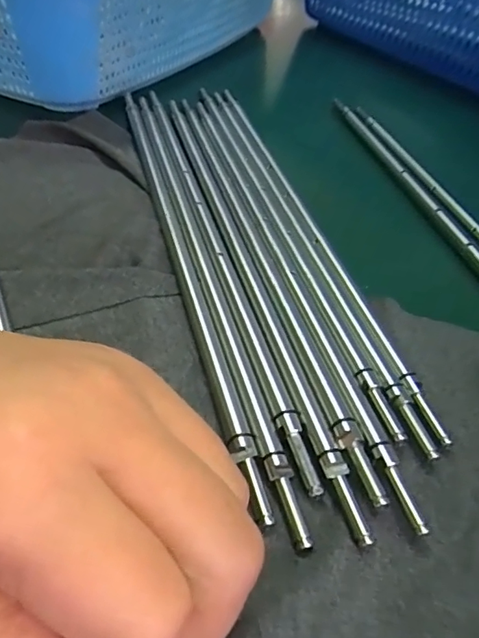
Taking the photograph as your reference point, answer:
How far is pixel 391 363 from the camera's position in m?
0.178

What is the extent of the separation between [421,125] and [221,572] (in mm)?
393

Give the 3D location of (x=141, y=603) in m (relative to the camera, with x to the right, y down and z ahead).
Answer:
(-0.016, 0.047, 0.083)

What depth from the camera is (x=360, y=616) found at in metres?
0.125

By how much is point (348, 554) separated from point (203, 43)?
0.383 m

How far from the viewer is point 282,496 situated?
14.3cm

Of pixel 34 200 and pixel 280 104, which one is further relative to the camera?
pixel 280 104

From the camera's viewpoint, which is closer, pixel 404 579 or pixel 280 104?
pixel 404 579

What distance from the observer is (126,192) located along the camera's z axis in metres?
0.250

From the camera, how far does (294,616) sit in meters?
0.120

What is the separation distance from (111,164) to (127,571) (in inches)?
8.91

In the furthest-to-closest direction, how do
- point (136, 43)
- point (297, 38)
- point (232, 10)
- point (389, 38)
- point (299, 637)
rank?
1. point (297, 38)
2. point (389, 38)
3. point (232, 10)
4. point (136, 43)
5. point (299, 637)

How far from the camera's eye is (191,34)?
0.367 m

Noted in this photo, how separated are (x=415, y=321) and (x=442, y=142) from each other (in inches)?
9.96

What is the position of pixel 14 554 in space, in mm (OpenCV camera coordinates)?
(-36, 37, 79)

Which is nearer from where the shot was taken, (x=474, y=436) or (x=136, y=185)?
(x=474, y=436)

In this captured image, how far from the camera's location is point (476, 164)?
0.398m

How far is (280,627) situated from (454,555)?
0.182 feet

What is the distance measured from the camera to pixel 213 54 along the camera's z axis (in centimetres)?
41.9

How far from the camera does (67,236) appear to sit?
0.718ft

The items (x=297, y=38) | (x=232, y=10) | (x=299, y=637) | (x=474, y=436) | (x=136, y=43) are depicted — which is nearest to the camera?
(x=299, y=637)

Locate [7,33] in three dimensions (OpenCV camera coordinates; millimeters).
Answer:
(-125, -154, 270)

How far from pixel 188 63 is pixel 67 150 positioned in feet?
0.563
